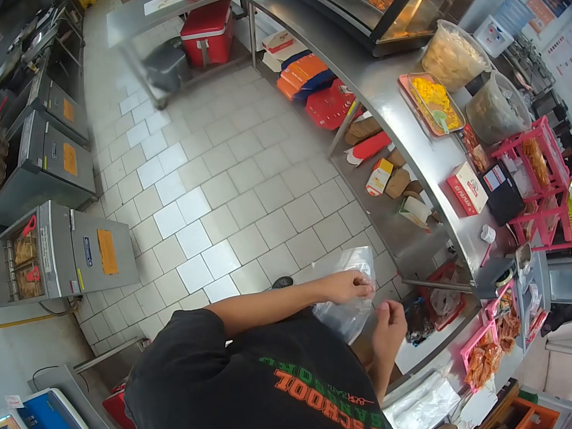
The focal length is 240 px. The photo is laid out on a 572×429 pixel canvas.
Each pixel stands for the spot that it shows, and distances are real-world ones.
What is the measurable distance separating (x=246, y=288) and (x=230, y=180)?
68.1cm

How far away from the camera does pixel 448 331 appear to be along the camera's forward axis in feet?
3.39

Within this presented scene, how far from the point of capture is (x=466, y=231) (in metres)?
0.68

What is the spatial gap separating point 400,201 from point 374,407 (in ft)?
4.26

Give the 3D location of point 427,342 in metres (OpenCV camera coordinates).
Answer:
(0.855, 0.759, 1.069)

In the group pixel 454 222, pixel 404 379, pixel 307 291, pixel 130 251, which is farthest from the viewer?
pixel 130 251

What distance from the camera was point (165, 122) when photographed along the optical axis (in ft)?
4.72

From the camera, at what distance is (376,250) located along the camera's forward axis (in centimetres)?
142.9

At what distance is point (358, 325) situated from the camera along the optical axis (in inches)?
17.53

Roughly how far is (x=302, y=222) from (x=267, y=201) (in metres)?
0.25

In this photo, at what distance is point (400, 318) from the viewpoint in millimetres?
403

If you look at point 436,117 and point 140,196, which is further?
point 140,196

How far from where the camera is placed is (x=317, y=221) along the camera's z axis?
144.7 centimetres

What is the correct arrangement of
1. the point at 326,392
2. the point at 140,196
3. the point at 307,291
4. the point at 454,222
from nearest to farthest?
the point at 326,392 → the point at 307,291 → the point at 454,222 → the point at 140,196

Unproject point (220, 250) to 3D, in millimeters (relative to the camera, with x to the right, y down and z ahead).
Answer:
(-396, 215, 1385)

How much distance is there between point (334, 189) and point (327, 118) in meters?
0.45

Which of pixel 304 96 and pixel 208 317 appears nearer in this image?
pixel 208 317

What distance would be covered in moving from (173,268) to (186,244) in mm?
175

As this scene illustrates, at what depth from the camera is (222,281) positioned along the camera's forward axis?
1.34 m

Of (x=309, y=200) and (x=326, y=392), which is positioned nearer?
(x=326, y=392)

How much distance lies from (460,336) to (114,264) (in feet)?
5.18

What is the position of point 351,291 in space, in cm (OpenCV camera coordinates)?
(12.7, 14.9, 43.0)

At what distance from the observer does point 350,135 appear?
1.34m
